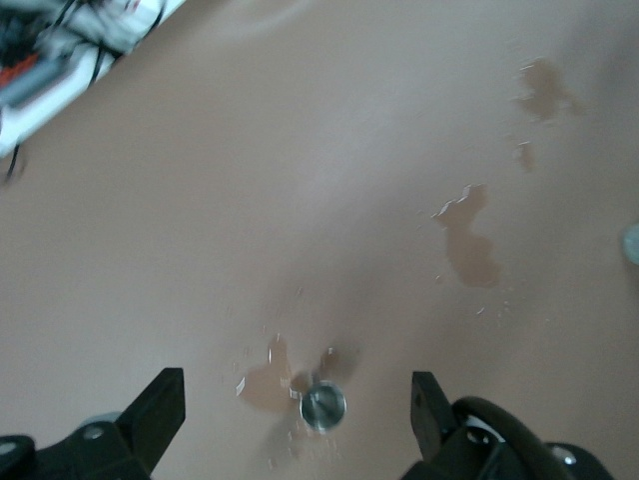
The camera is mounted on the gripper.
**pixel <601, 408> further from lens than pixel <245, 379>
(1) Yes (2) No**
(1) Yes

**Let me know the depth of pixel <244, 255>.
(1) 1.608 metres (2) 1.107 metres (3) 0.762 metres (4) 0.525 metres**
(4) 0.525 metres

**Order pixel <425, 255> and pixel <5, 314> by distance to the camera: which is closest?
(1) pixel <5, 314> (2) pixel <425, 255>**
(1) pixel <5, 314>

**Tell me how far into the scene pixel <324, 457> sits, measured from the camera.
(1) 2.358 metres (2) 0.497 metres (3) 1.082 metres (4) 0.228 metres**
(2) 0.497 metres

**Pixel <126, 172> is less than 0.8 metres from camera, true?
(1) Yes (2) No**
(1) Yes

